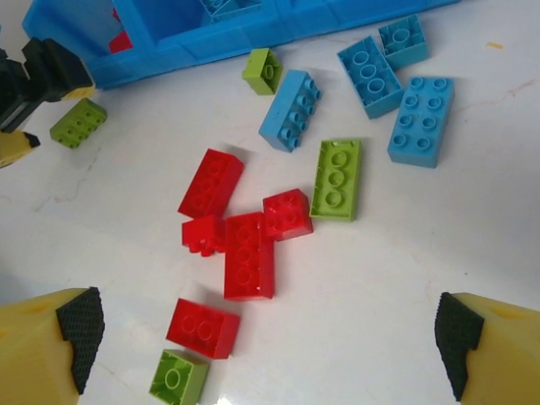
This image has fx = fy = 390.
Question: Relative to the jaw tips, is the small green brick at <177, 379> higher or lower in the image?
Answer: lower

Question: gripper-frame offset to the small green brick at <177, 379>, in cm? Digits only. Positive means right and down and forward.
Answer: [-6.8, 19.6, 11.6]

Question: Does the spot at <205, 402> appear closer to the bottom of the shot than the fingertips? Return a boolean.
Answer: true

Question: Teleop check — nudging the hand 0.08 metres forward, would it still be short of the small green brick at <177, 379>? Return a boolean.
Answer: true

